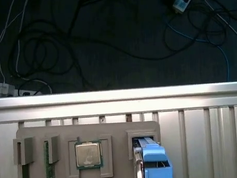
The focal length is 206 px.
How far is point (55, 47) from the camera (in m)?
1.131
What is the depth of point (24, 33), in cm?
113.1
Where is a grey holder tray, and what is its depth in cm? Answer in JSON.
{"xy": [114, 134], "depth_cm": 29.8}
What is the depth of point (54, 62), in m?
1.128
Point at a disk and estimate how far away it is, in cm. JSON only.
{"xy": [156, 175], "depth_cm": 14.8}
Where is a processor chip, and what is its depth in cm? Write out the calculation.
Pixel: (88, 154)
Opposite edges: (87, 142), (89, 167)
Size in the image = sqrt((89 - 87)**2 + (167 - 142)**2) = 25 px
True size ~ 3.5 cm
Distance = focal length * true size / size in the image = 206 * 3.5 / 25 = 28.8 cm
